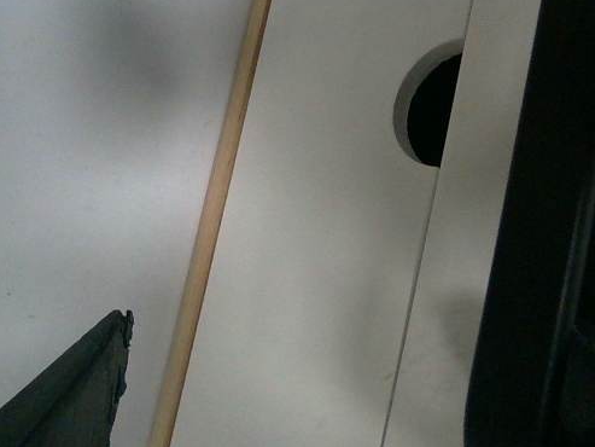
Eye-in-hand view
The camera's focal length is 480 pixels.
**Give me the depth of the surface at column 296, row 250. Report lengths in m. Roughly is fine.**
Approx. 0.18 meters.

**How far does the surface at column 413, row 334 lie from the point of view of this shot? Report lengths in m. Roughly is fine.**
Approx. 0.14 meters.

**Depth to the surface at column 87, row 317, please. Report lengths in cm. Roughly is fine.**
Approx. 20 centimeters.

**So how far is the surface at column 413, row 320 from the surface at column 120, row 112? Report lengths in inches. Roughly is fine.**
Approx. 6 inches.

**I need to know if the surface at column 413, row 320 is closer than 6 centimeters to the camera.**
No.

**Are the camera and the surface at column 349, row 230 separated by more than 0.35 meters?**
No.

